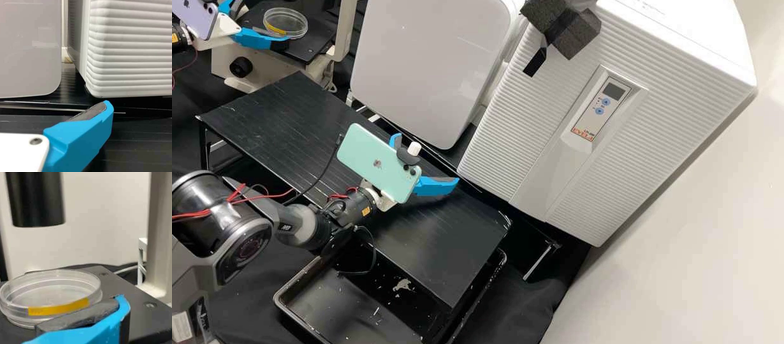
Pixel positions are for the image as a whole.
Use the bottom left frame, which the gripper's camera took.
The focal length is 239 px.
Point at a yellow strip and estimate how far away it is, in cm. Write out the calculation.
Position in the image: (57, 307)
Opposite edges: (28, 313), (89, 303)
Size in the image = √((89 - 28)² + (313 - 303)²) = 62 px
Actual size ≈ 5.0 cm
Distance from the camera = focal length · actual size / size in the image = 239 · 5.0 / 62 = 19.3 cm
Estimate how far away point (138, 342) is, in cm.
17.9
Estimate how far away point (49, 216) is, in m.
0.182
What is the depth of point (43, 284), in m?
0.230
